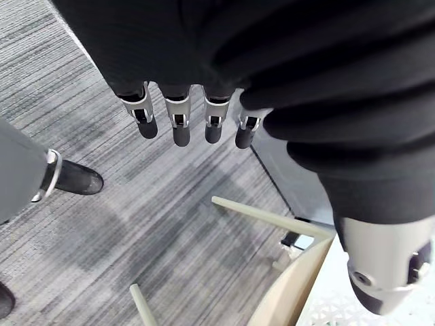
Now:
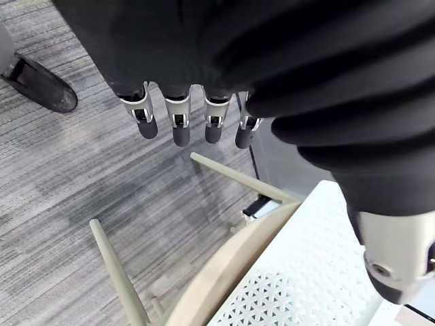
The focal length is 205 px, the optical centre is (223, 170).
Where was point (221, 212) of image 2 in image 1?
[257, 249]
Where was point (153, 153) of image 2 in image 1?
[176, 207]
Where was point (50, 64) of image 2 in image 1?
[75, 156]
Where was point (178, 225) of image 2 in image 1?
[215, 273]
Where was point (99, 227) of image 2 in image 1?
[138, 291]
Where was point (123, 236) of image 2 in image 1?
[163, 295]
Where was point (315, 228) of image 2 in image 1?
hidden
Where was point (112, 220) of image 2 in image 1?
[150, 281]
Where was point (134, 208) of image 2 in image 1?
[168, 264]
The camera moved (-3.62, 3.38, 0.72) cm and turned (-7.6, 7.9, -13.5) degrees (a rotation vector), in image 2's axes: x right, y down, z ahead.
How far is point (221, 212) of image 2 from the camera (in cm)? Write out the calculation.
In image 1: (257, 249)
Lens distortion: small
Without the rotation = (257, 249) rotated by (7.6, -7.9, 13.5) degrees = (213, 221)
Disparity in y = 221 - 212 = 9 px, too small to triangulate
Depth ≈ 79.1 cm
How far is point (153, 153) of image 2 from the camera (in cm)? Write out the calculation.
In image 1: (176, 207)
Lens distortion: small
Without the rotation = (176, 207) rotated by (7.6, -7.9, 13.5) degrees = (142, 165)
Disparity in y = 165 - 153 = 12 px
Pixels from centre = 165 - 170 = -5 px
Depth = (focal length · move down - pixels from centre · move ahead) / disparity = (205 · 3.38 - (-5) · 0.72) / 12 = (692.9 - (-3.6)) / 12 = 696.5 / 12 = 58.0 cm
